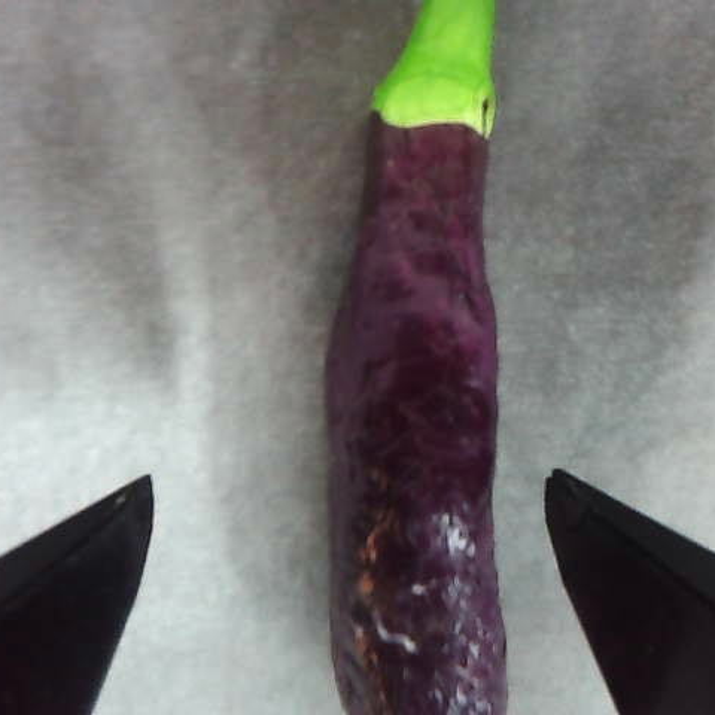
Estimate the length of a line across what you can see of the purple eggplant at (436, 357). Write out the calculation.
True size ≈ 3.4 cm
Edge pixels: (327, 359), (497, 356)
Size in the image = sqrt((497 - 327)^2 + (359 - 356)^2) = 170 px
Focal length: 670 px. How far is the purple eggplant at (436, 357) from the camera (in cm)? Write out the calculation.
Depth = focal length * true size / size in the image = 670 * 3.4 / 170 = 13.4 cm
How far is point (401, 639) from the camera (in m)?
0.123
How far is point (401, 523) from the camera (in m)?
0.122
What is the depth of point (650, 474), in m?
0.173
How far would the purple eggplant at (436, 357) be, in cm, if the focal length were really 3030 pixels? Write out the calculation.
Depth = focal length * true size / size in the image = 3030 * 3.4 / 170 = 60.6 cm
